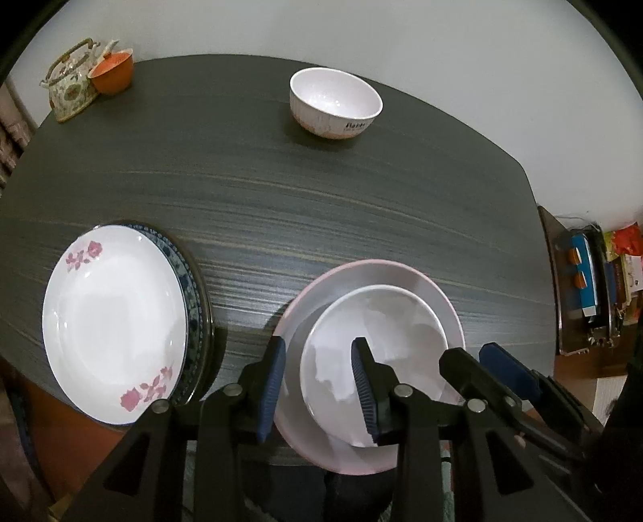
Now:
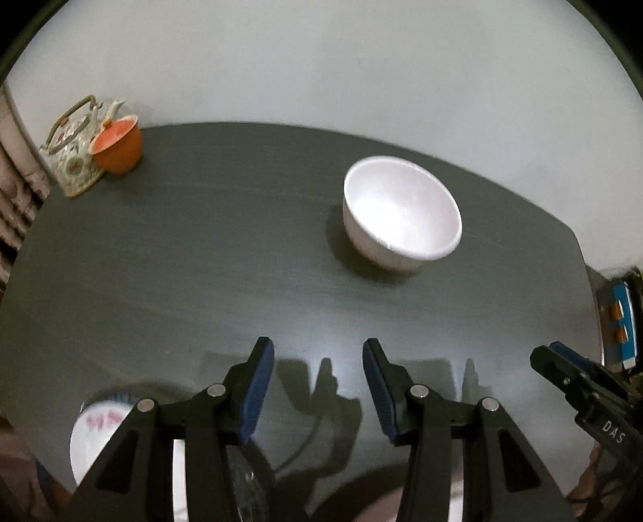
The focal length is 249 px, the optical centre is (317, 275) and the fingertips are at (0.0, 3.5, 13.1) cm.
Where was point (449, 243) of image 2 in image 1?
[371, 115]
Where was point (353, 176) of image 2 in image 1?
[298, 76]
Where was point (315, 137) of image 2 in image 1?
[273, 62]
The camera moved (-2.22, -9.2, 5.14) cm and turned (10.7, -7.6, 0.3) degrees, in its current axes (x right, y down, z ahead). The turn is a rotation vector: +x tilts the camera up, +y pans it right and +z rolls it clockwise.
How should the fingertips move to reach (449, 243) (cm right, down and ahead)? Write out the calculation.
Match in image 1: (371, 115)
Lens distortion: too large to triangulate
Depth by eye ≈ 17.4 cm
Right of the camera ≈ 10.3 cm
Down from the camera ≈ -2.5 cm
Offset = (right, down, depth) − fingertips = (10.3, -2.5, 17.4) − (0.0, 3.5, 13.1) = (10.3, -6.0, 4.3) cm
Would closing now pinch that exact spot? no
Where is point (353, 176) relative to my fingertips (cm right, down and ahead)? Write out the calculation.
Match in image 1: (298, 76)
Lens distortion: too large to triangulate
Depth by eye ≈ 19.1 cm
Right of the camera ≈ 2.9 cm
Down from the camera ≈ -8.1 cm
Offset = (right, down, depth) − fingertips = (2.9, -8.1, 19.1) − (0.0, 3.5, 13.1) = (2.9, -11.6, 6.0) cm
Would closing now pinch that exact spot? no
